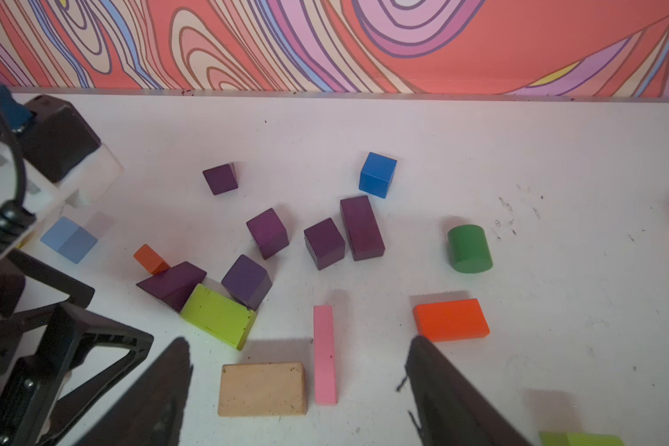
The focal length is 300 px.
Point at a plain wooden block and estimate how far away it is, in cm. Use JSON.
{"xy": [263, 390], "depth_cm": 21.0}
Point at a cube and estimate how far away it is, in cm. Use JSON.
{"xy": [246, 281], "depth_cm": 25.8}
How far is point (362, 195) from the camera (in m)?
0.333
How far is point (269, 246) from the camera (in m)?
0.286
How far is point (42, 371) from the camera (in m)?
0.131
